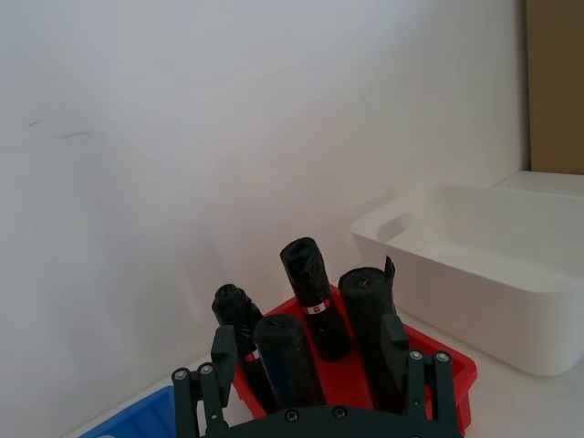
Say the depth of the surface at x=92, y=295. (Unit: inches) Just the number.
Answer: 17.2
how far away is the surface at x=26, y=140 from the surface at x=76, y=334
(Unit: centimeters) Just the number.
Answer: 23.3
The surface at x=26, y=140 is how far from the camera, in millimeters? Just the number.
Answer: 387
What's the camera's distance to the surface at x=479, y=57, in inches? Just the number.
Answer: 27.5
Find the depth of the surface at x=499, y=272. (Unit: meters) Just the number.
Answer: 0.530
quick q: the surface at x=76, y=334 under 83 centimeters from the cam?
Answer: Yes.
